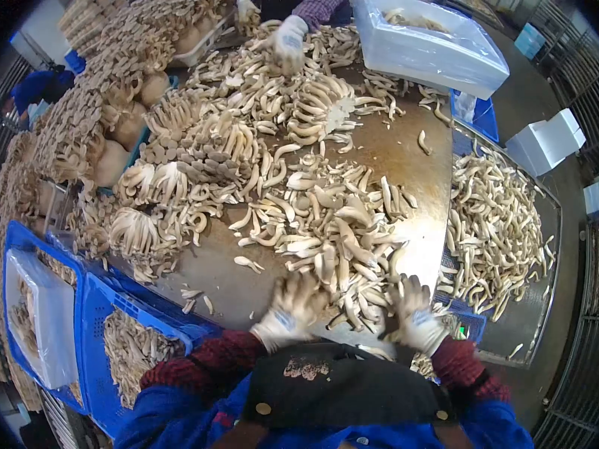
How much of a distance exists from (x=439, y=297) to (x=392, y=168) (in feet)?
1.320

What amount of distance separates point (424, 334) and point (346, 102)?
539 mm

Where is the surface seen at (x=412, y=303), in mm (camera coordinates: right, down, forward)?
(236, 163, 422)

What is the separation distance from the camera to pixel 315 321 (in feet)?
1.519

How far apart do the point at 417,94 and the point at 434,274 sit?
0.559 m

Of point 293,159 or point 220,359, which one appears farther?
point 293,159

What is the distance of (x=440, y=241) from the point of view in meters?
0.488

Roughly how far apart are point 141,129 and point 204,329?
0.589 m

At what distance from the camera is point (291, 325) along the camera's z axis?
0.404 m

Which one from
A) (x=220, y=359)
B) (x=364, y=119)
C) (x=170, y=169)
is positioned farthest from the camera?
(x=364, y=119)

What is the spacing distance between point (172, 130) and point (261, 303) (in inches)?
18.73

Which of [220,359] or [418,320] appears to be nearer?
[220,359]

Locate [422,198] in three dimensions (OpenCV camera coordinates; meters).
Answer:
(0.305, -0.069, 0.514)

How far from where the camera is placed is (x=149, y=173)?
0.463 meters

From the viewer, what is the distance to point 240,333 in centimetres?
38.0

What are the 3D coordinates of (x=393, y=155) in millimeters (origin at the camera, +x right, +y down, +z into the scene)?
(241, -181, 542)

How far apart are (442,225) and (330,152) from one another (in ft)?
1.102

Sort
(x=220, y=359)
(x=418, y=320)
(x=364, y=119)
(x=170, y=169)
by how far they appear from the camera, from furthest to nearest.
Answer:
(x=364, y=119) > (x=170, y=169) > (x=418, y=320) > (x=220, y=359)

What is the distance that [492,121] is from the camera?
1312mm

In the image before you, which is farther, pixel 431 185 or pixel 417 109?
pixel 417 109

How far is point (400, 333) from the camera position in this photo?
15.79 inches

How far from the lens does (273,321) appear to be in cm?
41.1

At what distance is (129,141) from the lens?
20.25 inches
